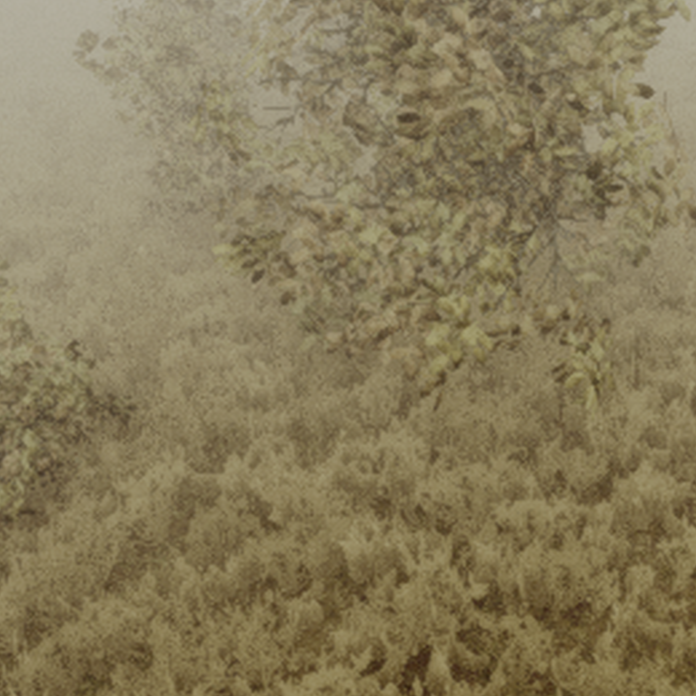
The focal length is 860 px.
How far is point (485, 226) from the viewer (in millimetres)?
5739

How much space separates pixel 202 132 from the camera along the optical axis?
629 centimetres

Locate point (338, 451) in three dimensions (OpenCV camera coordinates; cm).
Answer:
(-2, 74, 709)

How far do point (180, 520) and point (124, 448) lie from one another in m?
0.73

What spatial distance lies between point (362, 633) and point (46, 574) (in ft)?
6.73

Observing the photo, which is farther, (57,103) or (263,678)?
(57,103)

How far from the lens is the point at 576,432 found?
7.44 m

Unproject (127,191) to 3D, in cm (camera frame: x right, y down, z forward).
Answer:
(-277, -211, 1161)

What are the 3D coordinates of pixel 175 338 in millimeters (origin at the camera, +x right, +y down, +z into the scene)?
(-1476, -165, 8261)

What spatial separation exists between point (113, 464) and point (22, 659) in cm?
162

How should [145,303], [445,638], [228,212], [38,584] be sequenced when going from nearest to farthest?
[445,638] → [38,584] → [145,303] → [228,212]

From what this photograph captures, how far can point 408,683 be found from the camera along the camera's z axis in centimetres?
588

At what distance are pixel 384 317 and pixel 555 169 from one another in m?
1.62

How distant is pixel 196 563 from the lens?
22.3ft

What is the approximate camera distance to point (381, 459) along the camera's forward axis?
7.34 metres

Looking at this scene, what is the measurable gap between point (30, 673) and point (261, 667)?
1.28m

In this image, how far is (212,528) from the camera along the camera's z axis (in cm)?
669

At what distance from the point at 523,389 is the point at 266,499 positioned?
2.28 m

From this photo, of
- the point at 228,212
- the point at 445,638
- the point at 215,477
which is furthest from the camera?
the point at 228,212

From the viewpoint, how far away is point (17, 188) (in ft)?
40.1

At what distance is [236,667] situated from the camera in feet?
19.2

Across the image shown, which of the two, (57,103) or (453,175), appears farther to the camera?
(57,103)

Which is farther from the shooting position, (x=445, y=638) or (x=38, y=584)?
(x=38, y=584)
